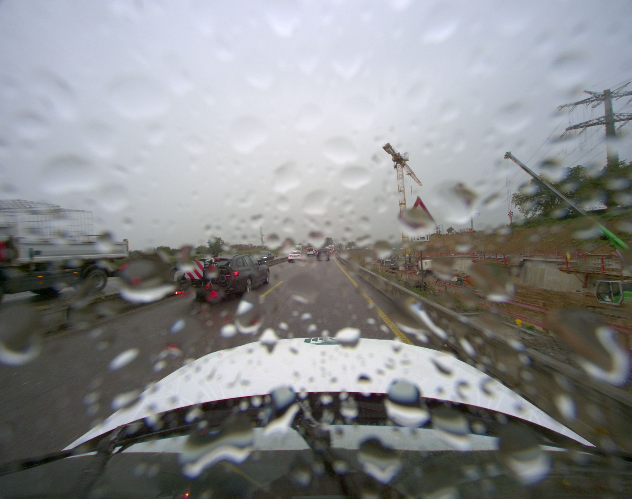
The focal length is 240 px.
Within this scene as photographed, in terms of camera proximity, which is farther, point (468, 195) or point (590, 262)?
point (590, 262)

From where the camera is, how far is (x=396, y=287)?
24.1 feet

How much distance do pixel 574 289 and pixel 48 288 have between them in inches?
1813

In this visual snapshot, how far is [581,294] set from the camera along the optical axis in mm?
27281

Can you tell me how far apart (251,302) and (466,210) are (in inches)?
268

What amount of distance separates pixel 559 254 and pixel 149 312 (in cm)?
4992

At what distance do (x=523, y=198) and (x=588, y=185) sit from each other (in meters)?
14.7

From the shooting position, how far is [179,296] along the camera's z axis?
5847 millimetres

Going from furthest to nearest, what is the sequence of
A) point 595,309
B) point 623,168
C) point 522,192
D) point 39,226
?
point 522,192 > point 623,168 > point 595,309 > point 39,226

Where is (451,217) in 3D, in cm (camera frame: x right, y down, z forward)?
(390, -89, 703)

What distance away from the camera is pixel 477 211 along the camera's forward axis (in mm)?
6808

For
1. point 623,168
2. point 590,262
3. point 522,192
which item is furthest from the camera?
point 522,192

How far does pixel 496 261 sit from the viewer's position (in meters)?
42.8

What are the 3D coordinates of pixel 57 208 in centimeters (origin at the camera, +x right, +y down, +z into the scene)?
(-966, -143, 868)

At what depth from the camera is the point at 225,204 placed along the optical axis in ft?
20.4

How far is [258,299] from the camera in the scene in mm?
7299

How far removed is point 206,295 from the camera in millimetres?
5877

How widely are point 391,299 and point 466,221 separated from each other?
3.13 meters

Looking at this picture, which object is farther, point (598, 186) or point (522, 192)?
point (522, 192)

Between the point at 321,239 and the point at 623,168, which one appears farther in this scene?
the point at 623,168

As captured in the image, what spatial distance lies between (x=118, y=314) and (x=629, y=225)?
176 feet

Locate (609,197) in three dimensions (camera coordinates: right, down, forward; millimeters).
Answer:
(56481, -9807, 46244)

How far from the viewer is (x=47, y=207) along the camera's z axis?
854 centimetres
